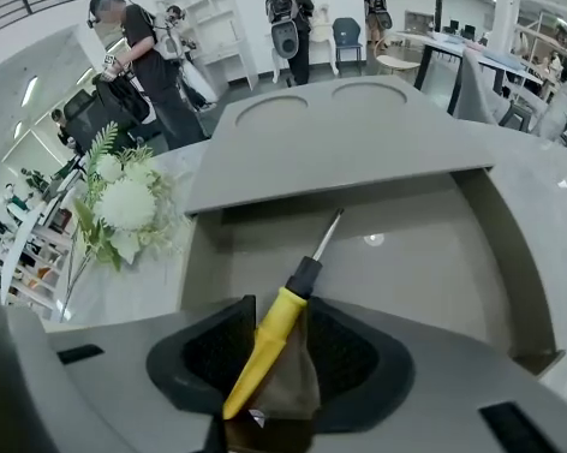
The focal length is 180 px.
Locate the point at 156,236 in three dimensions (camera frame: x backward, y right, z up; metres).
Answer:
(-0.187, -0.149, -0.014)

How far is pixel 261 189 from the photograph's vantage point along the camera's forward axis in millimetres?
121

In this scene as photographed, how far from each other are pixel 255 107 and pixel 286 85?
2.774m

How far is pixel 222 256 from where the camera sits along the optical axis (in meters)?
0.155

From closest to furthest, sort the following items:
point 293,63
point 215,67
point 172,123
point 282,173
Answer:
point 282,173 → point 172,123 → point 293,63 → point 215,67

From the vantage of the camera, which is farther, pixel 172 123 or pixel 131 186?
pixel 172 123

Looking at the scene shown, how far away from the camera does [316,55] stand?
219.6 cm

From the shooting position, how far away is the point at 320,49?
6.871 ft

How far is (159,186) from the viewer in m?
0.210

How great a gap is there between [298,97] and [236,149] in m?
0.075

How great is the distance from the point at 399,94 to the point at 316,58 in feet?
11.071

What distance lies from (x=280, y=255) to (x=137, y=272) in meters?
0.170

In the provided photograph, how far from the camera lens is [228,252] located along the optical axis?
0.509 feet

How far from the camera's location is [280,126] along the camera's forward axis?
0.412 ft

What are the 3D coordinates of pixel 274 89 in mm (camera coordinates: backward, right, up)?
(-2172, -126, 1961)

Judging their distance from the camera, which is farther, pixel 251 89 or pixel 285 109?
pixel 251 89

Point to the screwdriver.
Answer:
(290, 300)

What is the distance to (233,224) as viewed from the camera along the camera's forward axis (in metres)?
0.166

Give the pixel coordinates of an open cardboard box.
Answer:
(518,273)
